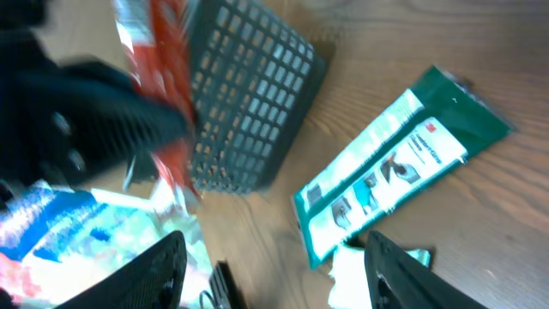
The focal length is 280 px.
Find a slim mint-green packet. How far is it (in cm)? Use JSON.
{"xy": [435, 128], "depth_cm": 31.2}
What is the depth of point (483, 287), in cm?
24.6
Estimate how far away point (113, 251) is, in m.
0.966
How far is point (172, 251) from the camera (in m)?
0.083
